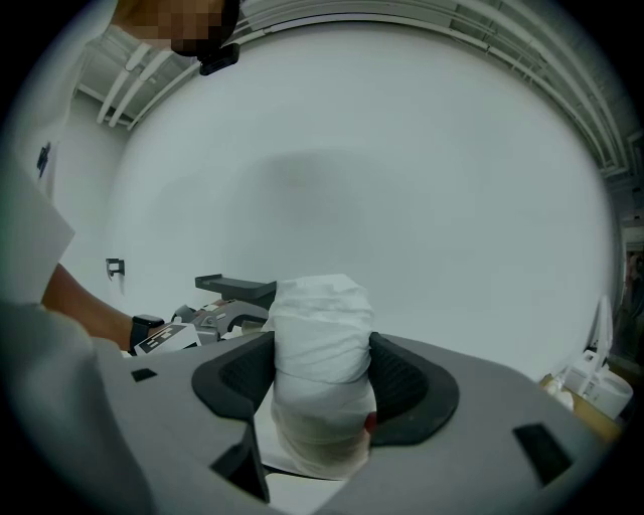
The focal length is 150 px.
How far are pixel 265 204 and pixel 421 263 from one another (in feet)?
1.22

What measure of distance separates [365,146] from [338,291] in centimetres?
35.0

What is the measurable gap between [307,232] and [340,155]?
0.19 metres

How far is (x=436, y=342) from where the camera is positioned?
0.941 ft

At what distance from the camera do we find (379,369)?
0.08m

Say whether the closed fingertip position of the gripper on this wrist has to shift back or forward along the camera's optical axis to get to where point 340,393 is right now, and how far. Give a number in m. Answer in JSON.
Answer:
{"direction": "back", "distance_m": 0.027}

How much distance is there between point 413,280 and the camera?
0.965ft

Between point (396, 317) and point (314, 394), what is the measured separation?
282 millimetres

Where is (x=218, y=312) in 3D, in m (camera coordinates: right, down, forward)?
(-0.138, 0.075, 0.172)

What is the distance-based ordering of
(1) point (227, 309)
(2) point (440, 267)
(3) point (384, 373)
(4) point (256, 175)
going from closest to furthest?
1. (3) point (384, 373)
2. (1) point (227, 309)
3. (2) point (440, 267)
4. (4) point (256, 175)

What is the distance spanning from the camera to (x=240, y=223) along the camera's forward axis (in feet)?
1.15

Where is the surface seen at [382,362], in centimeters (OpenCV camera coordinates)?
(3.6, 6.6, 7.9)

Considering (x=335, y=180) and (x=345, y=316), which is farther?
(x=335, y=180)

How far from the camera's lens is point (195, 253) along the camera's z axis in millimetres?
381

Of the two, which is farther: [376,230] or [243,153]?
[243,153]

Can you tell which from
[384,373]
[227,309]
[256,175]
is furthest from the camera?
[256,175]

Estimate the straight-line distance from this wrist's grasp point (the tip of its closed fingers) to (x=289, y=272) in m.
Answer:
0.24

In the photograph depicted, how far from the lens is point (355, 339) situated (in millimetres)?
89

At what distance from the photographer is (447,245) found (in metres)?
0.28

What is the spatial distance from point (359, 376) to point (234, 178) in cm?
47.0

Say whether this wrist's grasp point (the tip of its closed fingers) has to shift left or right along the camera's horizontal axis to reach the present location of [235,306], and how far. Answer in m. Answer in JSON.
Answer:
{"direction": "left", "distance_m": 0.119}

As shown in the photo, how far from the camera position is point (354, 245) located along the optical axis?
310mm

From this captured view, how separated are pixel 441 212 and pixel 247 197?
45.7cm

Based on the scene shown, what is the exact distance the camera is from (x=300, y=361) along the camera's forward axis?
8.4cm

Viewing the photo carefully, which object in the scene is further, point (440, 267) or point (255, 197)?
point (255, 197)

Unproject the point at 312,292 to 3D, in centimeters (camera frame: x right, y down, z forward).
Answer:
(-0.7, 2.3, 9.5)

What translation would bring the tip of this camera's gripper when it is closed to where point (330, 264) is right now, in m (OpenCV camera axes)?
(0.022, -0.035, 0.213)
